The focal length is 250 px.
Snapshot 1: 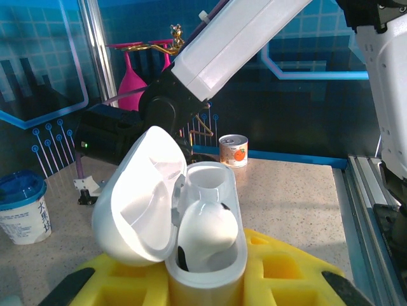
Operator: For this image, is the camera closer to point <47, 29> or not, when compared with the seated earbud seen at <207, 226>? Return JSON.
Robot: {"result": false}
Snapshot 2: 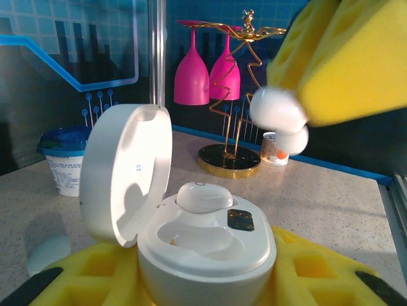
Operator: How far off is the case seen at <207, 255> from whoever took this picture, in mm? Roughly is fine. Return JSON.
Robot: {"result_mm": 61}
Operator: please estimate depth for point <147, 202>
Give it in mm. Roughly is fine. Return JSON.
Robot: {"result_mm": 92}
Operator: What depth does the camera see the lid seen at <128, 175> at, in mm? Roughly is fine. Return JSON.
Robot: {"result_mm": 74}
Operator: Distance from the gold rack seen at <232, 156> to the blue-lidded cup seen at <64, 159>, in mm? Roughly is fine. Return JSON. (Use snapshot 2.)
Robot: {"result_mm": 362}
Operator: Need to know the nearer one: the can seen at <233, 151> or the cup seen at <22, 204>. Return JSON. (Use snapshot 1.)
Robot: {"result": "cup"}
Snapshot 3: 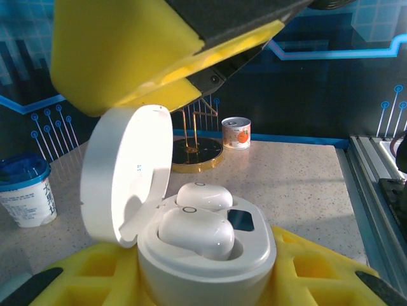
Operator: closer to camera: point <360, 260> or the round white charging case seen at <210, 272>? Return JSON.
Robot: {"result": "round white charging case seen at <210, 272>"}
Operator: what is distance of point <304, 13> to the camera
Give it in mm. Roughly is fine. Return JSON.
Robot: {"result_mm": 564}
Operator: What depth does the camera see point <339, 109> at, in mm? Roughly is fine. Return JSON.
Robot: {"result_mm": 630}
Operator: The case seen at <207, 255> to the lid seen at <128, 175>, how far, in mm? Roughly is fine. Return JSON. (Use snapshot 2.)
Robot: {"result_mm": 33}
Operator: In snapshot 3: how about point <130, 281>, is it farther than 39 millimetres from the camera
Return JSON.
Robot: {"result": true}
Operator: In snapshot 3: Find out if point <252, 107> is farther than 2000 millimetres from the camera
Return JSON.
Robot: {"result": false}
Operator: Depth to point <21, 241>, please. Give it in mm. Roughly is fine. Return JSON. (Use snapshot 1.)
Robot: {"result_mm": 430}
